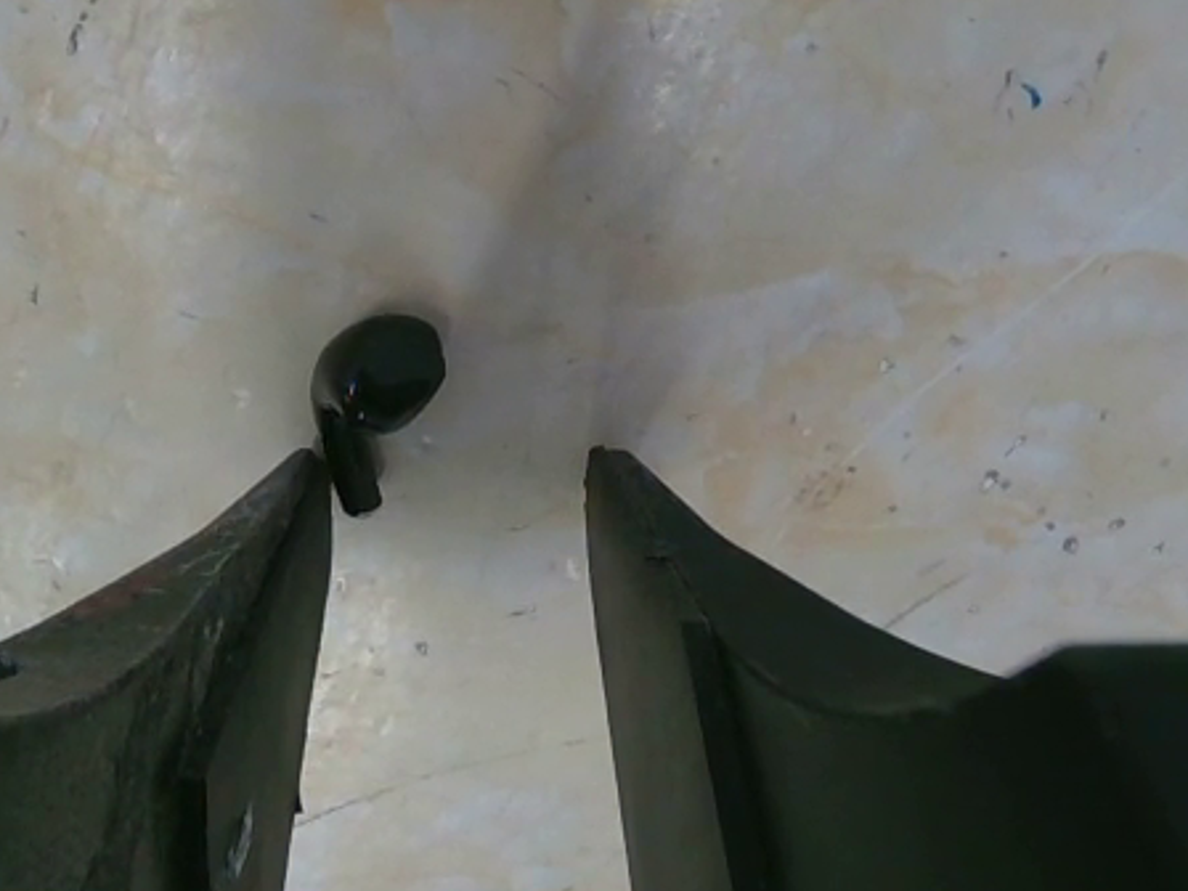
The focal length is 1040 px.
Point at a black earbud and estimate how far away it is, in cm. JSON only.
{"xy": [375, 383], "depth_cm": 13.8}
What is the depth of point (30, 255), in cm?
13.2
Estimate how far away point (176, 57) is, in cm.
12.1
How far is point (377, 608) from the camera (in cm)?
16.4
